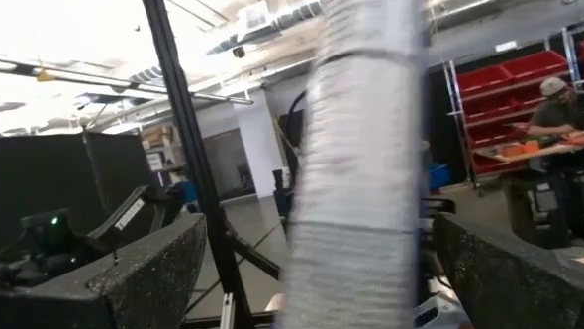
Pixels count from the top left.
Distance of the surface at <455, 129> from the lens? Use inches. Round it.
The depth of the surface at <455, 129> is 139 inches.
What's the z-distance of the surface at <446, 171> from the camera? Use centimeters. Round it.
Relative to the camera, the surface at <446, 171> sits at a depth of 347 centimeters.
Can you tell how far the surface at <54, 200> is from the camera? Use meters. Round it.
Along the camera's viewing axis, the surface at <54, 200> is 2.20 meters out.
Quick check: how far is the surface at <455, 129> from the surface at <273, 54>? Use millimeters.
A string stretched from the surface at <455, 129> to the surface at <273, 54> would measure 2633 millimeters.
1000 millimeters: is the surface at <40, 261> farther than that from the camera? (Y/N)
N.
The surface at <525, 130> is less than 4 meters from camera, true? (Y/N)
Y.
